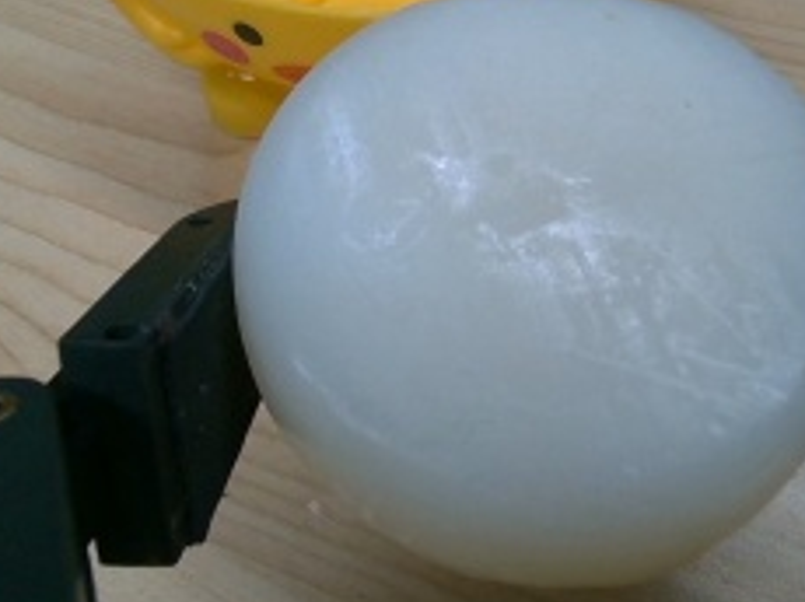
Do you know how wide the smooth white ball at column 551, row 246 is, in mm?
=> 57 mm
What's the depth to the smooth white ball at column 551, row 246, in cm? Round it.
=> 7 cm
